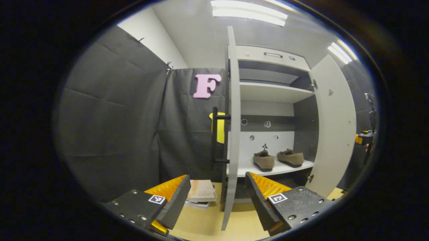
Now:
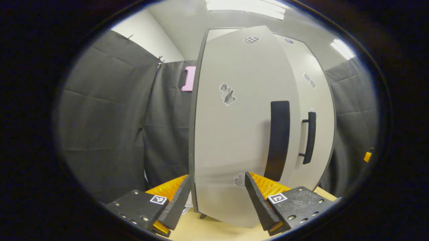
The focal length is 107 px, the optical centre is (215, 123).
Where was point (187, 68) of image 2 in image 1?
[197, 76]
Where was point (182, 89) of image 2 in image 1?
[194, 95]
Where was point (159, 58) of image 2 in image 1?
[168, 64]
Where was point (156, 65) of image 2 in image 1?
[165, 71]
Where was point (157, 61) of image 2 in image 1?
[166, 66]
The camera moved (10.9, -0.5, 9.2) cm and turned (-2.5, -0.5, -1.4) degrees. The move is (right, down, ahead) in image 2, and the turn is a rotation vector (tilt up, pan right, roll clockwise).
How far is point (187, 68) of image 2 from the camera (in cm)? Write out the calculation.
Match in image 1: (197, 76)
Lens distortion: too large to triangulate
Depth by eye ≈ 88.9 cm
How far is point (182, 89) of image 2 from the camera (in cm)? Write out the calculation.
Match in image 1: (194, 95)
Lens distortion: too large to triangulate
Depth by eye ≈ 88.3 cm
